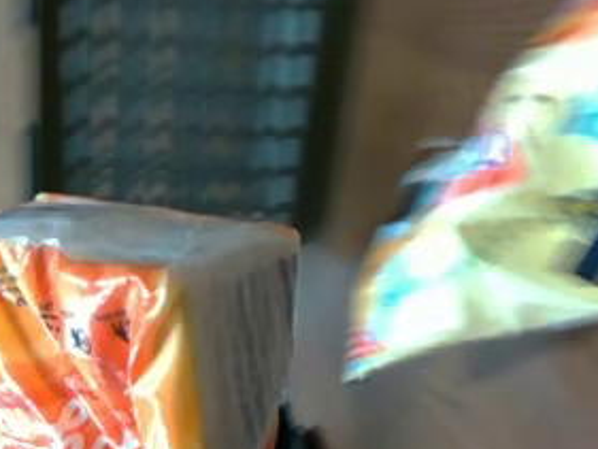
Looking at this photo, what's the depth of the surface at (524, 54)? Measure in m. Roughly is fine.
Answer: 0.35
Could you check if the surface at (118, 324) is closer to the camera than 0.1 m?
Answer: Yes.
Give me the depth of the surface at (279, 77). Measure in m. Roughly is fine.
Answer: 0.60
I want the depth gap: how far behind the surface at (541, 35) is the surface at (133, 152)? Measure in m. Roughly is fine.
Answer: 0.25
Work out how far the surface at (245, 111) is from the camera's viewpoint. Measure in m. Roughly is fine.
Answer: 0.60
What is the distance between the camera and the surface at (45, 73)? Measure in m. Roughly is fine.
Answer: 0.54
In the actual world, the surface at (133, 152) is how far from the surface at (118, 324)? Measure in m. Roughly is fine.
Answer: 0.53
